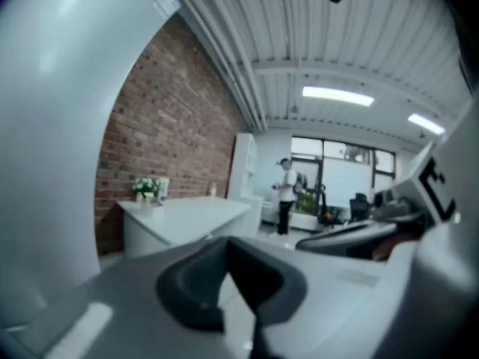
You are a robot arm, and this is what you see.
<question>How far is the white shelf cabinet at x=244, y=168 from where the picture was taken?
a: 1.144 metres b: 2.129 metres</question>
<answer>b: 2.129 metres</answer>
